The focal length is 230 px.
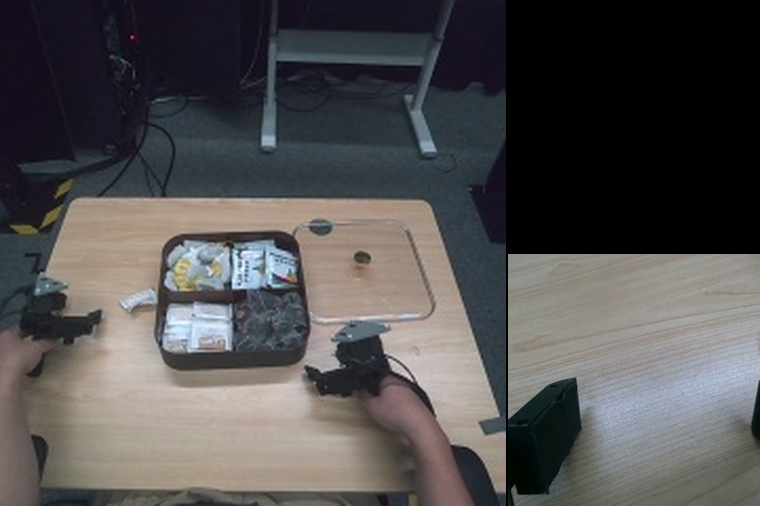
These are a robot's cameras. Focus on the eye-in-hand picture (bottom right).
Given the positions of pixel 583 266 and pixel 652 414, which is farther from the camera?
pixel 583 266

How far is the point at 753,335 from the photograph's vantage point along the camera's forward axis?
0.401 feet

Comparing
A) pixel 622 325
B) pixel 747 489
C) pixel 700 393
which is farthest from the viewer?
pixel 622 325

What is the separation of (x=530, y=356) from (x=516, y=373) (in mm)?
11

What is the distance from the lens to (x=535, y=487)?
0.07m

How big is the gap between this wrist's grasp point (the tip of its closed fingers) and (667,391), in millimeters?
6

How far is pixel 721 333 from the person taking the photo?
0.12m

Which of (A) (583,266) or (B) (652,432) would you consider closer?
(B) (652,432)

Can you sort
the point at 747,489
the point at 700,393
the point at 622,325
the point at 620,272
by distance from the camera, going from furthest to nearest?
the point at 620,272
the point at 622,325
the point at 700,393
the point at 747,489

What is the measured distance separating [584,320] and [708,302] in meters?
0.07

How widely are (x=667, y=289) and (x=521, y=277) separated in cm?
9.5

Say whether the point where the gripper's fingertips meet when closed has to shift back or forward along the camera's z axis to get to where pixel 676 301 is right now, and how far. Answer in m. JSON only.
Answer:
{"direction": "forward", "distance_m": 0.023}

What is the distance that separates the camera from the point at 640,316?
0.13 meters

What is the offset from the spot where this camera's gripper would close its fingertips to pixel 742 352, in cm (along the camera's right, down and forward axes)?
(4.3, -2.2, 0.4)

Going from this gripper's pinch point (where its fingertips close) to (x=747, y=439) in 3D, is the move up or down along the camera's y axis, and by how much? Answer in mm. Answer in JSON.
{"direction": "down", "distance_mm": 18}

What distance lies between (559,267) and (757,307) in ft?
0.43

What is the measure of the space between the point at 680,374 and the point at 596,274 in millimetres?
90

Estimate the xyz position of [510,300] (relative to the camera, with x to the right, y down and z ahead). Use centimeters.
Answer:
(-7.5, -4.8, 14.1)

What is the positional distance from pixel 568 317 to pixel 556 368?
34 millimetres

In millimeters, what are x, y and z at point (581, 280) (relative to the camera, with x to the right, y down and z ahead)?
(-34, -64, 148)

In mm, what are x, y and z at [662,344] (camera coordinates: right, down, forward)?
(15, -19, 121)

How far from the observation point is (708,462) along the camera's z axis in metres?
0.09

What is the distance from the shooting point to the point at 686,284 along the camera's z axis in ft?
0.47

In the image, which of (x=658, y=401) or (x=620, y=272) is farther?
(x=620, y=272)

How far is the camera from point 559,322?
0.13 m

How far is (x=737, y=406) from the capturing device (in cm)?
10.3

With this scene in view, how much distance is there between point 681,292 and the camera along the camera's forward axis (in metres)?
0.14
